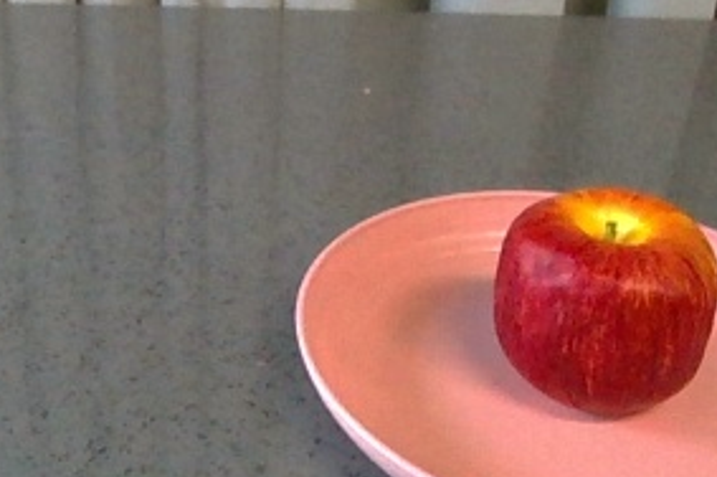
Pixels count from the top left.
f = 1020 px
**the apple how wide
Give it in metres. Roughly is fine.**
0.07

